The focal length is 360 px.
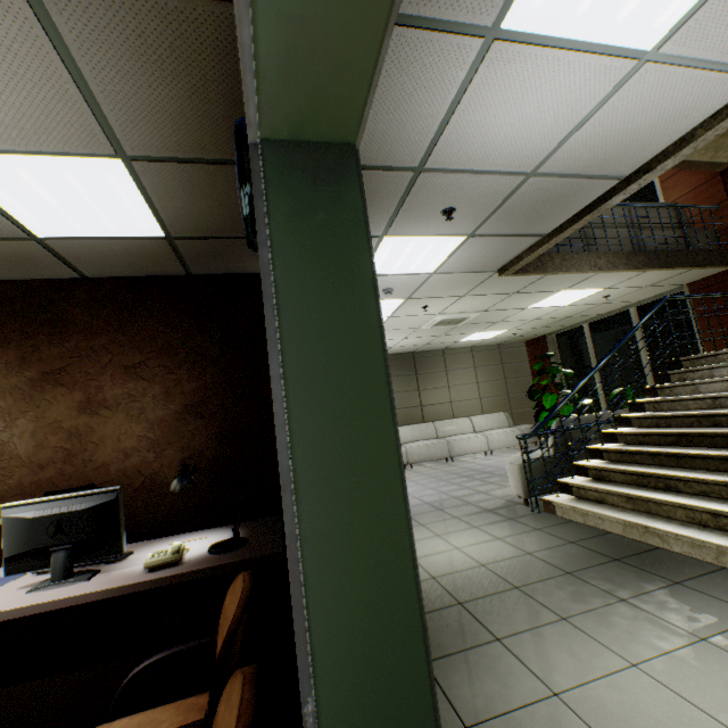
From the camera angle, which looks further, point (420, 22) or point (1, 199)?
point (1, 199)

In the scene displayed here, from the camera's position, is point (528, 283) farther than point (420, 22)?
Yes

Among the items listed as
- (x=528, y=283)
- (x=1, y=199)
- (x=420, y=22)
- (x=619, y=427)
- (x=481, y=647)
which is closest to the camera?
(x=420, y=22)

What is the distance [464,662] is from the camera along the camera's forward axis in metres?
2.14

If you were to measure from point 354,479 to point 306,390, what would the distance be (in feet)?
0.60

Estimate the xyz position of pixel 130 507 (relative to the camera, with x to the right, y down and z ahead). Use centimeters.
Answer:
(-226, 139, 352)

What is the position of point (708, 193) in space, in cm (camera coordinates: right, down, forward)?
(648, -320, 686)

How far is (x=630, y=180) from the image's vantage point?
323cm

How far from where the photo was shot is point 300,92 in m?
0.64

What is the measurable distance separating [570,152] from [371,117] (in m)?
1.66

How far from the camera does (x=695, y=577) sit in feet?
8.90

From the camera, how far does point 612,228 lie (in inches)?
245

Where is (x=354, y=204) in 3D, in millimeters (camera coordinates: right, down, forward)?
(-20, -332, 755)

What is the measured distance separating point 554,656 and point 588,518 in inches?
93.8

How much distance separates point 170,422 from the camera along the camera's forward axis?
147 inches

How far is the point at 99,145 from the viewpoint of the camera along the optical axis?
7.13 feet

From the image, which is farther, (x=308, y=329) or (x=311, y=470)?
(x=308, y=329)

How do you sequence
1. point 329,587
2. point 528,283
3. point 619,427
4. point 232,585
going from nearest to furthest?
point 329,587 → point 232,585 → point 619,427 → point 528,283

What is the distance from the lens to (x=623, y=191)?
10.9 ft

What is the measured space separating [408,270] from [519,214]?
147cm

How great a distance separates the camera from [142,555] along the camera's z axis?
2.10m

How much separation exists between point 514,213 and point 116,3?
3299mm

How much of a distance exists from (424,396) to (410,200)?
27.3 feet
